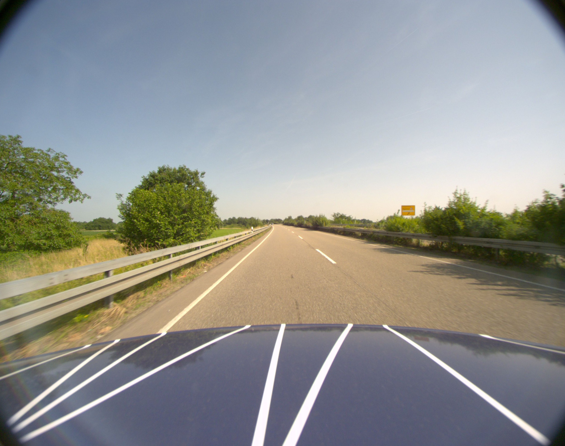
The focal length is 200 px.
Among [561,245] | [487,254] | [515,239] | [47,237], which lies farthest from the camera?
[47,237]

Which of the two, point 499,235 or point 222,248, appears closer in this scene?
point 499,235

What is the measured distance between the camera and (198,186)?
40763 mm

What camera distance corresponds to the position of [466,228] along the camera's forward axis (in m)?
7.83

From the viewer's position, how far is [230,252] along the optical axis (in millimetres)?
11629

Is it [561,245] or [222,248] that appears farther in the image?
[222,248]

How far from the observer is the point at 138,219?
9406mm

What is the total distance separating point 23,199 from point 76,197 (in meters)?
5.74

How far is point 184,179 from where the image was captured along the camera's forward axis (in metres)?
39.3

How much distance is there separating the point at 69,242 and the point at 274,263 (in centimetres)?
2820

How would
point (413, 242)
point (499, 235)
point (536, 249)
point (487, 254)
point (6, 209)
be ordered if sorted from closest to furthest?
1. point (536, 249)
2. point (499, 235)
3. point (487, 254)
4. point (413, 242)
5. point (6, 209)

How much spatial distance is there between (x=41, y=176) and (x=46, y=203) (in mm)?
5477

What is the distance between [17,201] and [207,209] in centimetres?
2173

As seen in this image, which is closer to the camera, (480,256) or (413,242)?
(480,256)

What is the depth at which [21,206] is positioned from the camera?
64.7 ft

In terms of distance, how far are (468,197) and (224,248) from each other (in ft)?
35.8

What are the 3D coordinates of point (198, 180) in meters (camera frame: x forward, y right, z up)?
(40.03, -17.28, 9.08)

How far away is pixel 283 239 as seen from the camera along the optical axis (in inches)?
787

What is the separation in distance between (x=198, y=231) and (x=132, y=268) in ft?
25.0

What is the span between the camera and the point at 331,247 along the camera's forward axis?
12868 mm

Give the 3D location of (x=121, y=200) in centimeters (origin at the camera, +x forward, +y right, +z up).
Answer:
(1020, -831, 129)

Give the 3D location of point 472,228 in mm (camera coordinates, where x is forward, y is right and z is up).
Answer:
(7500, 7123, -139)

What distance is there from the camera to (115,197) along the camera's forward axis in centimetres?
987
